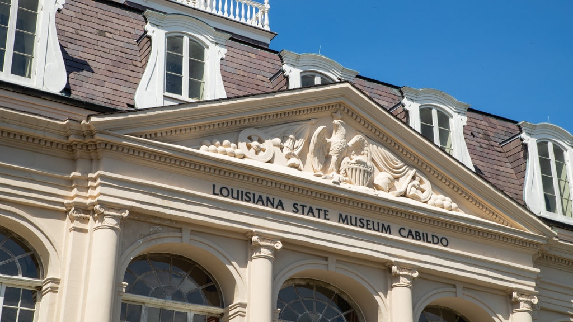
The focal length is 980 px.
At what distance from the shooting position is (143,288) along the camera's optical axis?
2052cm

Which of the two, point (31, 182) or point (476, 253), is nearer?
point (31, 182)

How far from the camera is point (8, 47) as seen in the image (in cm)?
2078

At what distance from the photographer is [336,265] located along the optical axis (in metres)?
22.3

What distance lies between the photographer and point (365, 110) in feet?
77.2

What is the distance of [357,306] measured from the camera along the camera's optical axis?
76.0 feet

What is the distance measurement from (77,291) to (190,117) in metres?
4.48

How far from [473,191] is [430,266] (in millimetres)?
2420

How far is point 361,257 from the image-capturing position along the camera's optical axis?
22.5 metres

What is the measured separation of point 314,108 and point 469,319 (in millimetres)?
6725

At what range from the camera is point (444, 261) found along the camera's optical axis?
23.4 metres

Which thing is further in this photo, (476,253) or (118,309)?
(476,253)

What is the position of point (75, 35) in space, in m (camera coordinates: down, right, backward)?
(-2.86, -4.81, -22.23)

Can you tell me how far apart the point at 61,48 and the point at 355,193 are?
24.2 feet

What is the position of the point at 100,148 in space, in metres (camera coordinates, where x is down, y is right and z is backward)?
(-0.25, -3.80, -19.95)

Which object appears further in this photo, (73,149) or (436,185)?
(436,185)

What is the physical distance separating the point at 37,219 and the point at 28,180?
0.83 metres

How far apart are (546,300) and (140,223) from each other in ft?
36.7

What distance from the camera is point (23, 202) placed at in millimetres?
19438

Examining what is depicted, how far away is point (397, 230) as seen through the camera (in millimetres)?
23109

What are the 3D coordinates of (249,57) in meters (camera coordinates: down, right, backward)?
(-2.65, -0.95, -24.89)
